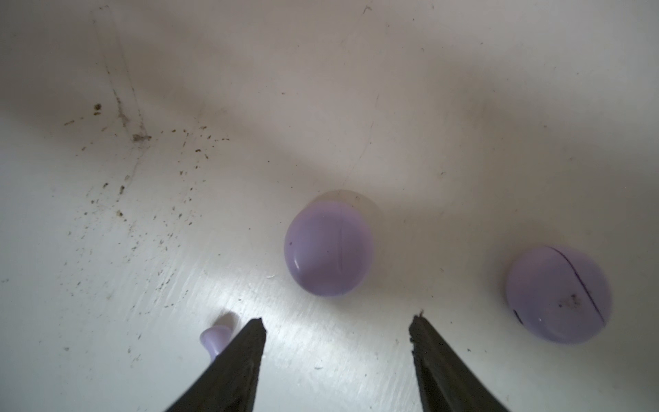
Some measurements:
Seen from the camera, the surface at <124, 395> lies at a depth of 0.137 m.
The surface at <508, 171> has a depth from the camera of 0.142 m.
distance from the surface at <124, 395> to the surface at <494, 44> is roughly 0.302 m
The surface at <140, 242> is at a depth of 0.141 m.
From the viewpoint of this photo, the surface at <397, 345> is 0.139 m away.
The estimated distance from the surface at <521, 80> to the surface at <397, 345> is 0.171 m.
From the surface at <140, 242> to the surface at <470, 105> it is 0.218 m.
